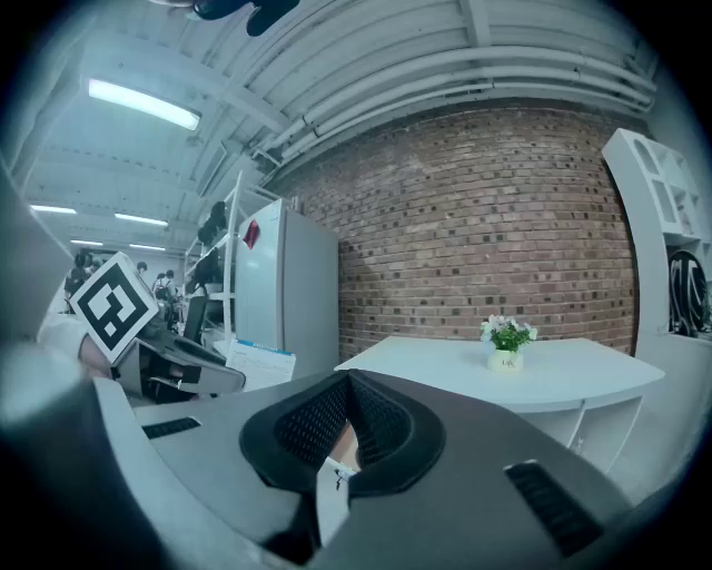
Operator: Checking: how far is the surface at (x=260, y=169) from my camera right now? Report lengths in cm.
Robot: 153.6cm
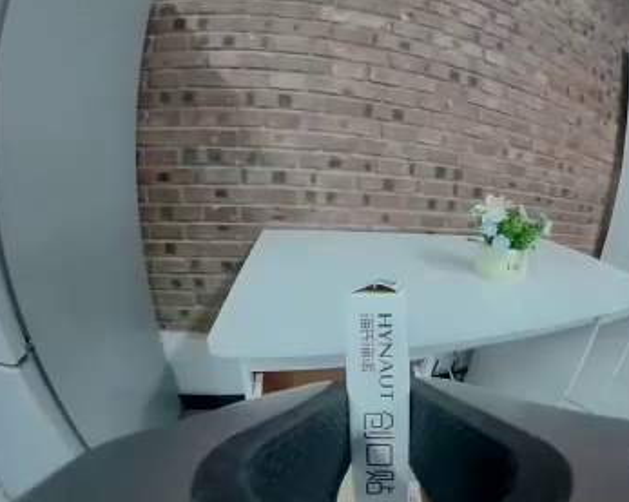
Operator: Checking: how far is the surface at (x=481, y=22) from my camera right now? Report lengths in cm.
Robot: 69.6cm
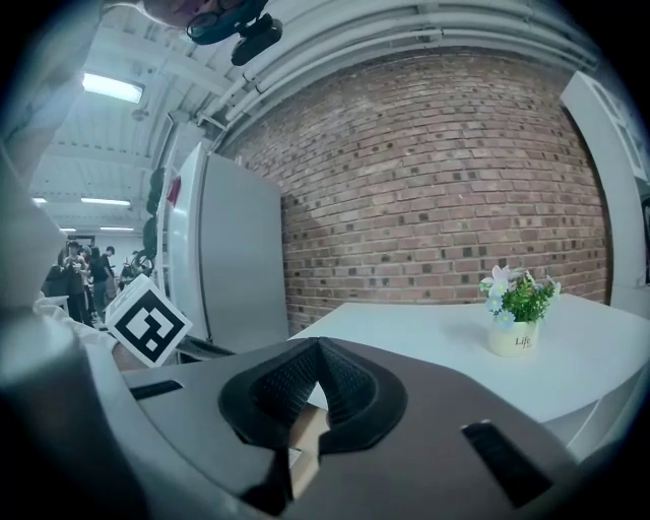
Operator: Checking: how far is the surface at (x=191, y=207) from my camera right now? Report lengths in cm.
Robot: 45.2cm
